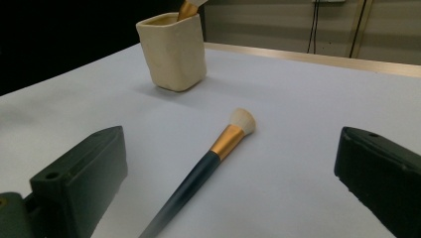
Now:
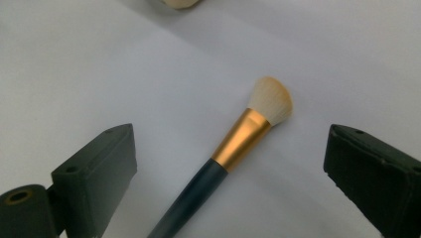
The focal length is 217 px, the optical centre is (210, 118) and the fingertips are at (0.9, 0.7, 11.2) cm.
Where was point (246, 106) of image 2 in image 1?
[227, 124]
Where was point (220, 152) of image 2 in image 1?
[214, 147]
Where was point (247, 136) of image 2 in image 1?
[231, 137]
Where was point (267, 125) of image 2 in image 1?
[242, 132]
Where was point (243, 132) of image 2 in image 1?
[228, 135]
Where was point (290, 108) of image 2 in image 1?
[254, 121]
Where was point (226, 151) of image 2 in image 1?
[218, 145]
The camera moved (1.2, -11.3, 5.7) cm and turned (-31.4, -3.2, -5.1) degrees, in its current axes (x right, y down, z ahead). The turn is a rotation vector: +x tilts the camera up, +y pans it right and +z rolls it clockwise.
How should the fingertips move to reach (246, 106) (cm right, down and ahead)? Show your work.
Match in image 1: (227, 124)
Lens distortion: small
Without the rotation = (227, 124) rotated by (31.4, 3.2, 5.1) degrees = (248, -4)
Shift in y = -4 − 106 = -110 px
Pixels from centre = -4 − 118 = -122 px
Depth = (focal length × move down − pixels from centre × move ahead) / shift = (217 × (-11.3) − (-122) × 5.7) / (-110) = (-2452.1 − (-695.4)) / (-110) = -1756.7 / (-110) = 16.0 cm
Right of the camera = (x − centre x) × depth / focal length = (246 − 210) × 16.0 / 217 = 2.7 cm
Down from the camera = (y − centre y) × depth / focal length = (106 − 118) × 16.0 / 217 = -0.9 cm
Offset = (right, down, depth) − fingertips = (2.7, -0.9, 16.0) − (0.9, 0.7, 11.2) = (1.8, -1.6, 4.8) cm
Would closing now pinch that exact spot? no
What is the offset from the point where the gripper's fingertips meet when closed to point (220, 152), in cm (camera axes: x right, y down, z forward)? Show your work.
Match in image 1: (214, 147)
Lens distortion: small
Without the rotation = (214, 147) rotated by (31.4, 3.2, 5.1) degrees = (230, 23)
Shift in y = 23 − 152 = -129 px
Pixels from centre = 23 − 118 = -95 px
Depth = (focal length × move down − pixels from centre × move ahead) / shift = (217 × (-11.3) − (-95) × 5.7) / (-129) = (-2452.1 − (-541.5)) / (-129) = -1910.6 / (-129) = 14.8 cm
Right of the camera = (x − centre x) × depth / focal length = (220 − 210) × 14.8 / 217 = 0.7 cm
Down from the camera = (y − centre y) × depth / focal length = (152 − 118) × 14.8 / 217 = 2.3 cm
Offset = (right, down, depth) − fingertips = (0.7, 2.3, 14.8) − (0.9, 0.7, 11.2) = (-0.2, 1.6, 3.6) cm
Would closing now pinch that exact spot? no
